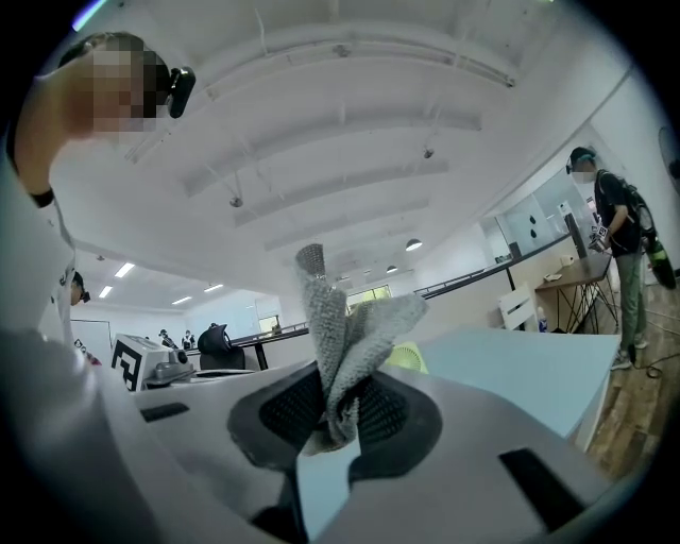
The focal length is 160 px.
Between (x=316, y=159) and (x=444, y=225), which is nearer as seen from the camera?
(x=316, y=159)

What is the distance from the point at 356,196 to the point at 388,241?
2.919 meters

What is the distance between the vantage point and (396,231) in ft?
18.989

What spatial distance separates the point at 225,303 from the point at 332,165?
5.716m

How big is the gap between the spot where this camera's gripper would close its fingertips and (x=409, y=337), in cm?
88.3

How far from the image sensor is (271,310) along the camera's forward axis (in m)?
5.296

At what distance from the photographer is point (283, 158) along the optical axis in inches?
87.99

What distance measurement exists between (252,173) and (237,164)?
310 mm

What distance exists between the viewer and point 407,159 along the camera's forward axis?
2.925 meters

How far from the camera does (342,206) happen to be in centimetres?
400.8

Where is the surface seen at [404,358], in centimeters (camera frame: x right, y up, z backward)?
(20.5, -26.0, -46.4)

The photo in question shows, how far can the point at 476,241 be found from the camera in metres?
3.480

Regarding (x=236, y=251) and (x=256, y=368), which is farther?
(x=236, y=251)

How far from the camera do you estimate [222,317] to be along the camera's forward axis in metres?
5.016

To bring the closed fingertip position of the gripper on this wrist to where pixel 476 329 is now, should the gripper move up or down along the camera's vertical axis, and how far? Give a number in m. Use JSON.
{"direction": "down", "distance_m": 0.239}

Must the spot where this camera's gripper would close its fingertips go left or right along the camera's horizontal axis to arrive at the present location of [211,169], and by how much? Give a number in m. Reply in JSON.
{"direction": "left", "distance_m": 1.932}

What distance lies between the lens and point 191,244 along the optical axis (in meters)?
2.292

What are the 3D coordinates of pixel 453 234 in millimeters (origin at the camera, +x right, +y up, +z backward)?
(3479, 1338, -4276)

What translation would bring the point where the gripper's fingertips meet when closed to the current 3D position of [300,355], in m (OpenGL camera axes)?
(-0.226, -0.398, -0.756)

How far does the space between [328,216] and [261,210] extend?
1.786 m

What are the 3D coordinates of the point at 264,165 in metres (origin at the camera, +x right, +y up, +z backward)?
(-1.274, 1.877, -2.209)

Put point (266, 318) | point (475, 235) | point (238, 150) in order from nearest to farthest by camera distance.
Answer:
point (238, 150) → point (475, 235) → point (266, 318)

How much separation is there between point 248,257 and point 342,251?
3.400 m

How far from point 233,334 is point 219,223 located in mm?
3821

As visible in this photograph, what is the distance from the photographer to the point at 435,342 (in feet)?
2.558

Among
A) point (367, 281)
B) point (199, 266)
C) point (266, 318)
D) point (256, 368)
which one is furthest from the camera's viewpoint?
point (367, 281)
